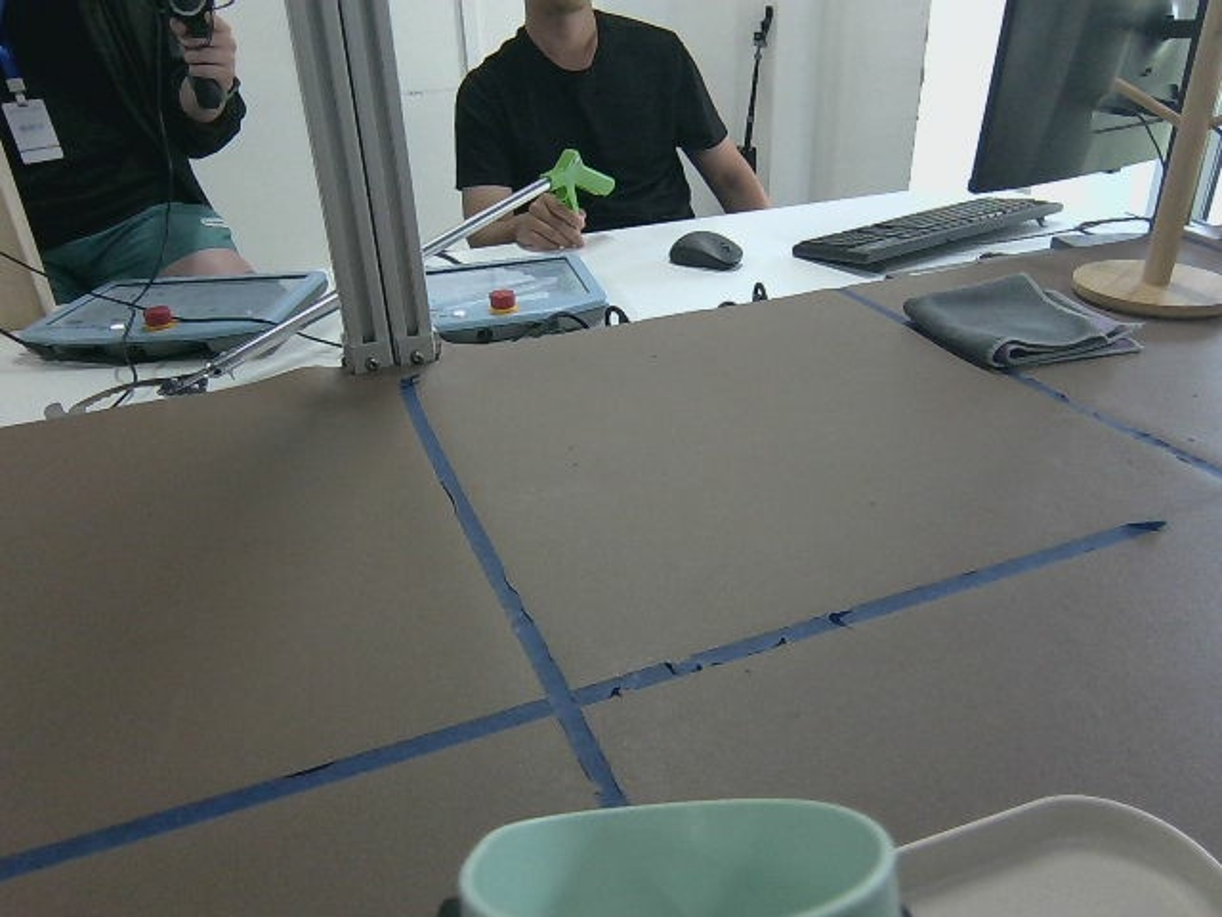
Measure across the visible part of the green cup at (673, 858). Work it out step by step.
Real size ≈ 8.0 cm
Opposite edges: (468, 858), (894, 858)
Size in the image = 894 − 468 = 426 px
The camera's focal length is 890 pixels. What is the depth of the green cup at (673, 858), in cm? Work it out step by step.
Depth = focal length × real size ÷ size in the image = 890 × 8.0 ÷ 426 = 16.7 cm
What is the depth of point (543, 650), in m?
0.380
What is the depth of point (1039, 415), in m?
0.568
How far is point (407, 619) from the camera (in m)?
0.401
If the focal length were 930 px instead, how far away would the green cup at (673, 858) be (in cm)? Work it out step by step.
Depth = focal length × real size ÷ size in the image = 930 × 8.0 ÷ 426 = 17.5 cm
